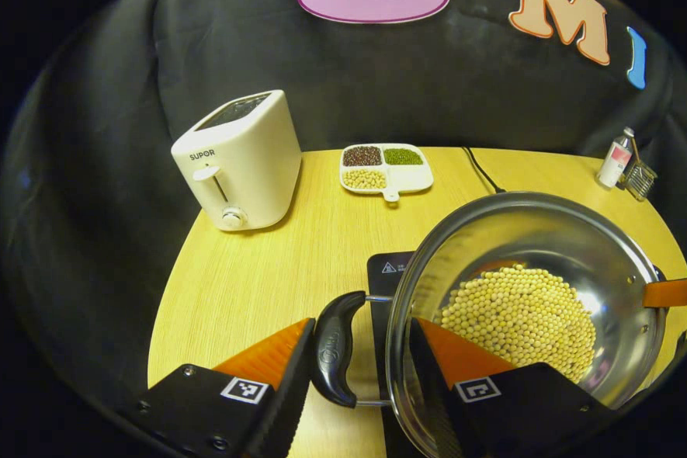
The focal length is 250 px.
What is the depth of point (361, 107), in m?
0.406
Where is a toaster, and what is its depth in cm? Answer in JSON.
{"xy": [242, 163], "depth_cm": 23.1}
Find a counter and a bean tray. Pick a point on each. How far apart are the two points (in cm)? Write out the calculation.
Counter: at (253, 275), depth ≈ 27.5 cm
Bean tray: at (385, 167), depth ≈ 40.5 cm
Difference in the image plane ≈ 24.6 cm
Depth difference = 40.5 - 27.5 = 13.0 cm
Total distance = sqrt(difference in the image plane^2 + depth difference^2) = sqrt(24.6^2 + 13.0^2) = 27.8 cm
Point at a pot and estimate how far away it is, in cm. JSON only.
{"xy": [526, 314], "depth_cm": 16.7}
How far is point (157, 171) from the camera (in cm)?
33.4
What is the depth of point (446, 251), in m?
0.165
